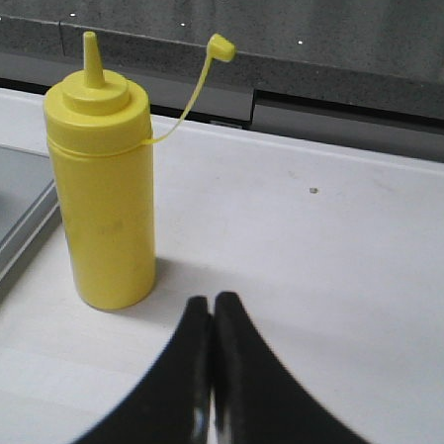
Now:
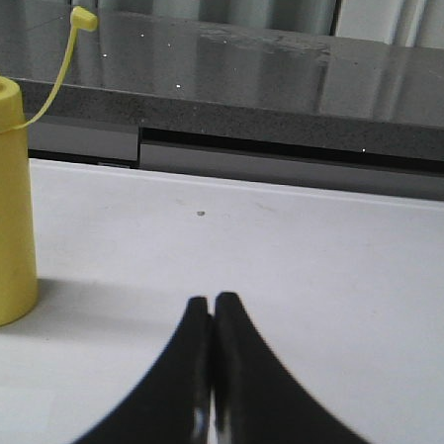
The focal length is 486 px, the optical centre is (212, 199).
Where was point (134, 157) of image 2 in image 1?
[247, 117]
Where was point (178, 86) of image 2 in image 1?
[300, 42]
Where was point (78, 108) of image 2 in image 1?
[194, 67]
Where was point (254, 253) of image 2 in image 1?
[369, 244]
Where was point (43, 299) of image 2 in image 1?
[160, 280]
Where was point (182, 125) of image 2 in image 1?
[301, 89]
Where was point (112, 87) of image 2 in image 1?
hidden
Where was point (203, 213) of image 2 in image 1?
[316, 190]
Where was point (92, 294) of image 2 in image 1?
[204, 279]
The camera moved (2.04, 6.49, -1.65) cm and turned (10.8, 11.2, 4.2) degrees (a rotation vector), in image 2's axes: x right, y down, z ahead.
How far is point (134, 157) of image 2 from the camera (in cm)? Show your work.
In image 1: (247, 117)
Lens distortion: small
Corrected for the turn = (247, 117) rotated by (-10.8, -11.2, -4.2) degrees = (149, 211)
Parallax in y = 211 - 157 = 54 px
Pixels from centre = 211 - 199 = 12 px
Depth = (focal length * move down - pixels from centre * move ahead) / parallax = (486 * 6.49 - 12 * (-1.65)) / 54 = (3154.14 - (-19.8)) / 54 = 3173.94 / 54 = 58.8 cm
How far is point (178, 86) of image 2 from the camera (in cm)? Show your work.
In image 1: (300, 42)
Lens distortion: small
Corrected for the turn = (300, 42) rotated by (-10.8, -11.2, -4.2) degrees = (194, 138)
Parallax in y = 138 - 86 = 52 px
Pixels from centre = 138 - 199 = -61 px
Depth = (focal length * move down - pixels from centre * move ahead) / parallax = (486 * 6.49 - (-61) * (-1.65)) / 52 = (3154.14 - 100.65) / 52 = 3053.49 / 52 = 58.7 cm
